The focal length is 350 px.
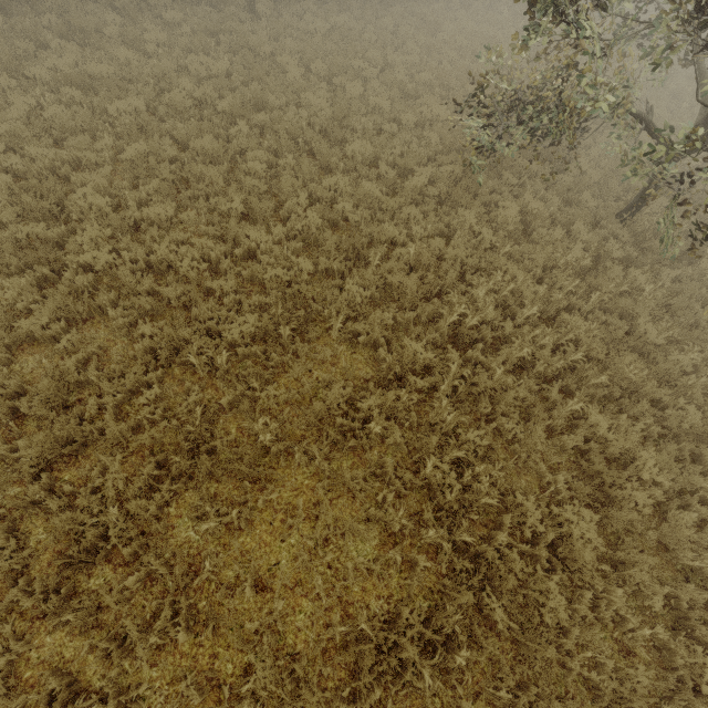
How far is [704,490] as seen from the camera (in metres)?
6.01

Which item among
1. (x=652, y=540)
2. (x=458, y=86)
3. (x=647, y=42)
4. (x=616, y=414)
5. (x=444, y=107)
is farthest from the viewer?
(x=647, y=42)

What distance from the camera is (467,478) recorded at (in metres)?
5.15

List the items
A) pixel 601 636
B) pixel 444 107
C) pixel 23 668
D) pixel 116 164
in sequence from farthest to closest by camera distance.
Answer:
1. pixel 444 107
2. pixel 116 164
3. pixel 601 636
4. pixel 23 668

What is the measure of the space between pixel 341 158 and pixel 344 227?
2759 mm

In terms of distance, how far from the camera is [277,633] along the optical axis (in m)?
4.34

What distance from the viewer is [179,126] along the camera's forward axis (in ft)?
29.2

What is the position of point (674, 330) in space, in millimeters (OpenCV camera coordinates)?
(6601, -490, 7297)

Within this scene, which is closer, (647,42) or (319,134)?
(319,134)

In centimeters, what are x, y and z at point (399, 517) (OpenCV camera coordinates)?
(62, 219, 475)

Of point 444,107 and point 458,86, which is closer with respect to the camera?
point 444,107

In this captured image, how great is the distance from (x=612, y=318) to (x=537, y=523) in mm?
5299

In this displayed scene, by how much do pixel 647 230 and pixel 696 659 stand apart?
9244mm

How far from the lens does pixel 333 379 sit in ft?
20.0

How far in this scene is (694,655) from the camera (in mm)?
4586

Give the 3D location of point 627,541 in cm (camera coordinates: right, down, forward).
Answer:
(424, 291, 548)

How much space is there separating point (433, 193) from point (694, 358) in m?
7.00

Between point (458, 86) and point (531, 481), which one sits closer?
point (531, 481)

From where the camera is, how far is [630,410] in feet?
22.0

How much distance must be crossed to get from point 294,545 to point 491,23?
78.1 feet

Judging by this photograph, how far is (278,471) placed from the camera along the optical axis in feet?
17.5

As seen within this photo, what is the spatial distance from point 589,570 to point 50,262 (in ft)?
34.6

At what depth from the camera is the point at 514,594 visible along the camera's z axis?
4.86 meters
